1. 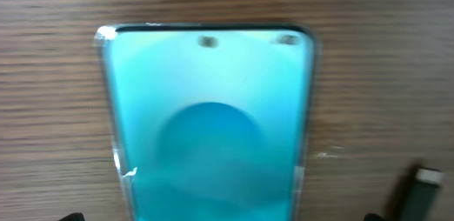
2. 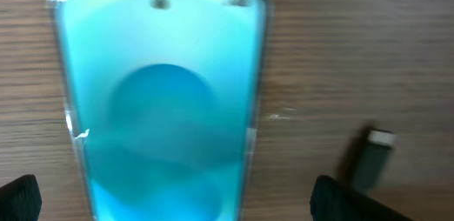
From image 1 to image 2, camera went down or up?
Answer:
Down
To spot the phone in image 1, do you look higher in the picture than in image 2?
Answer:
No
